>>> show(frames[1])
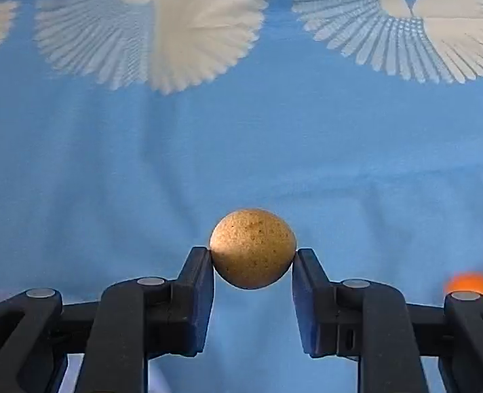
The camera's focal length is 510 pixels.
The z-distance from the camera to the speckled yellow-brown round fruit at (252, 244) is 13.3 centimetres.
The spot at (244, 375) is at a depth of 29.5 centimetres.
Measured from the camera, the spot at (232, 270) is 13.4 centimetres away.
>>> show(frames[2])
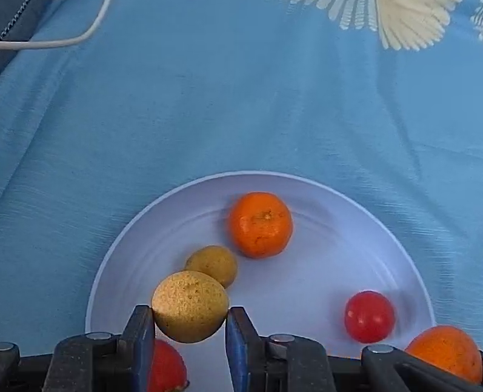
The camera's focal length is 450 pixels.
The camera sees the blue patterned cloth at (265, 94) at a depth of 34.2 centimetres.
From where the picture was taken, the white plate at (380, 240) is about 27.2 centimetres away.
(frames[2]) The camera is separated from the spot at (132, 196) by 27.6 centimetres.
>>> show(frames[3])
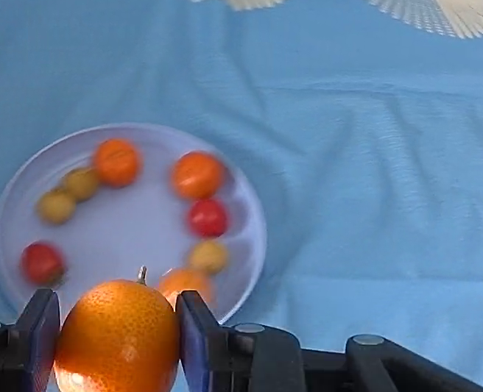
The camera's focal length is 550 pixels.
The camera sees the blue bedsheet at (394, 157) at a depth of 49.3 centimetres.
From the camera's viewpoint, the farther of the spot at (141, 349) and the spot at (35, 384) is the spot at (141, 349).
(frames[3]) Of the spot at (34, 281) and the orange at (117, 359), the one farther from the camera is the spot at (34, 281).
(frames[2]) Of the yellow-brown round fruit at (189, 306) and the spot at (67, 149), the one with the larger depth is the spot at (67, 149).
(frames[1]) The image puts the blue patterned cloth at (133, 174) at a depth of 37.8 centimetres.
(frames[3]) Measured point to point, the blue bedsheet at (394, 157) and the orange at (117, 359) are 41.3 centimetres apart.
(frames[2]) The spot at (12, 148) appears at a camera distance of 28.1 centimetres.
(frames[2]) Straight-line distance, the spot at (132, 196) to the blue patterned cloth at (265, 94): 13.4 centimetres.
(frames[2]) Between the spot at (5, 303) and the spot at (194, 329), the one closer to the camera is the spot at (194, 329).
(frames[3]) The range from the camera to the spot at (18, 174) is 38.7 centimetres.
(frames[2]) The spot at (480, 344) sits 26.2 centimetres from the camera.
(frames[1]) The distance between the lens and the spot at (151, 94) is 41.8 centimetres.
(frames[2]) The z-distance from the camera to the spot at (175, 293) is 13.1 centimetres.
